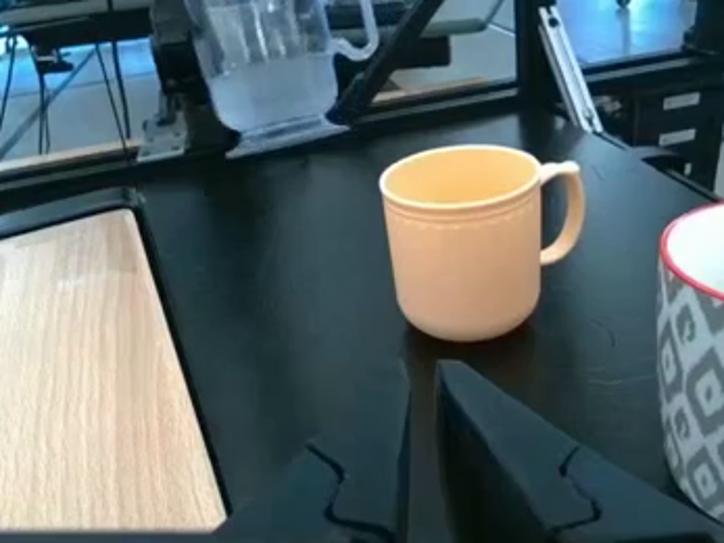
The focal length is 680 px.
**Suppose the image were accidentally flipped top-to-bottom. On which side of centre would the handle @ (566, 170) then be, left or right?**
right

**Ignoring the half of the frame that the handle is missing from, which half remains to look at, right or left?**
right

